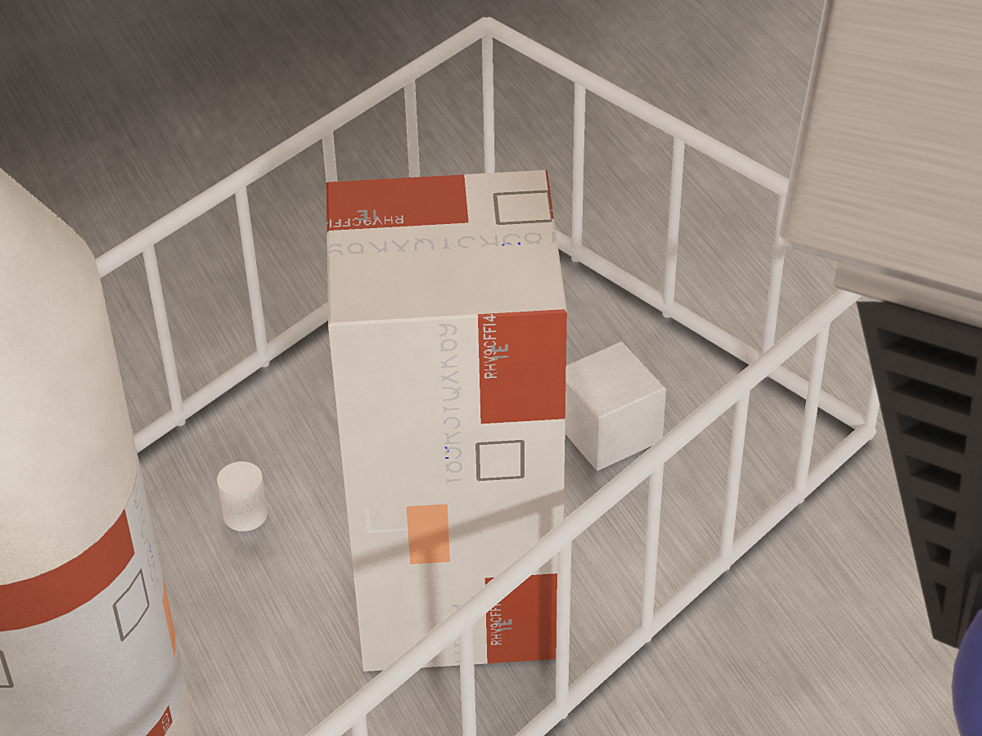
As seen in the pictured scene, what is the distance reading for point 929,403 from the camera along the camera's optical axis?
0.34 metres

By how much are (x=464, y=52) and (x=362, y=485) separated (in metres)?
0.41

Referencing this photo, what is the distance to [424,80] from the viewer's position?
1.02 meters

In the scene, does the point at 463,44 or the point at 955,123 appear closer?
the point at 955,123

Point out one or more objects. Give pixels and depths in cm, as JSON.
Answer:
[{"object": "cap", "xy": [242, 495], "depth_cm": 79.4}]

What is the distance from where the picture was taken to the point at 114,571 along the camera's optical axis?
0.62m

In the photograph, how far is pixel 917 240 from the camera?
1.105ft

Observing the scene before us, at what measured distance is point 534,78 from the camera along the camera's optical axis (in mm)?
1022

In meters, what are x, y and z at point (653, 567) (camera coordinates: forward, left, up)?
(0.734, -0.060, -0.074)

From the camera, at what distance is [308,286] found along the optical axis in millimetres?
913

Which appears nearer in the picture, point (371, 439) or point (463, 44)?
point (371, 439)

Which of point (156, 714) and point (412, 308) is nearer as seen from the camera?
point (412, 308)

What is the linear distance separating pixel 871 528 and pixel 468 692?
0.22 metres

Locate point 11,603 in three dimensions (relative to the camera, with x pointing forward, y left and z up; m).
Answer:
(0.600, 0.146, -0.071)

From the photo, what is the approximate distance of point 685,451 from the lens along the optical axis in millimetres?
837

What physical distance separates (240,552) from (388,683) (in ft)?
0.63

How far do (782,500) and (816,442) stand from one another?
4.4cm

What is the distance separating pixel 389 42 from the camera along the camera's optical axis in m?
1.05
